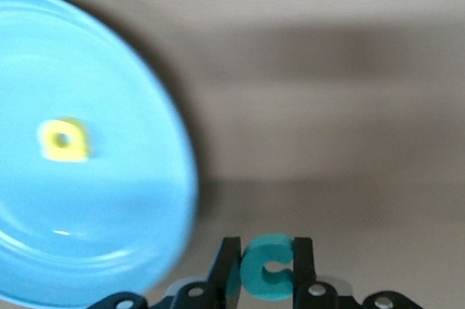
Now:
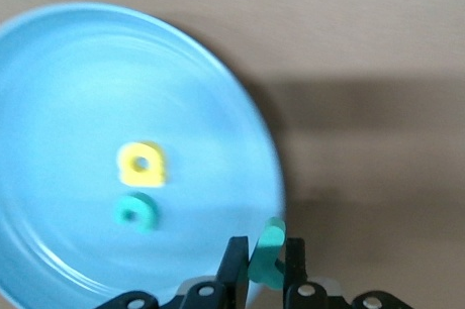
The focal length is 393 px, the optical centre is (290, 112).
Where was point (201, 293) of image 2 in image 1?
on the gripper
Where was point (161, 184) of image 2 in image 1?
[85, 159]
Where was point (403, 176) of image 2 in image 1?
[322, 143]
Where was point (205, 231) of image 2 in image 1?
[135, 202]
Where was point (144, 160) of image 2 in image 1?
[65, 136]
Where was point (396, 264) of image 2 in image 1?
[321, 225]
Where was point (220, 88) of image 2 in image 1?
[128, 63]
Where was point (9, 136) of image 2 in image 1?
out of view
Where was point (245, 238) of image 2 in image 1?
on the gripper
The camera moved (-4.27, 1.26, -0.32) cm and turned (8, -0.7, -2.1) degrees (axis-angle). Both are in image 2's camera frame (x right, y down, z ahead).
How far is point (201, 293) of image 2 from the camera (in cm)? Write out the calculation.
Same point in image 1: it moves with the camera, so can't triangulate
Estimated depth ≈ 11.7 cm
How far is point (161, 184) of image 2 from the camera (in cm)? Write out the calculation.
Same point in image 1: (85, 159)
Lens distortion: small
Corrected for the turn = (85, 159) rotated by (-8, 0.7, 2.1) degrees = (83, 208)
Shift in x = 83 - 161 = -78 px
Pixels from centre = 83 - 290 = -207 px
Depth = (focal length · move right - pixels from centre · move ahead) / shift = (393 · (-4.27) - (-207) · (-0.32)) / (-78) = (-1678.11 - 66.24) / (-78) = -1744.35 / (-78) = 22.4 cm
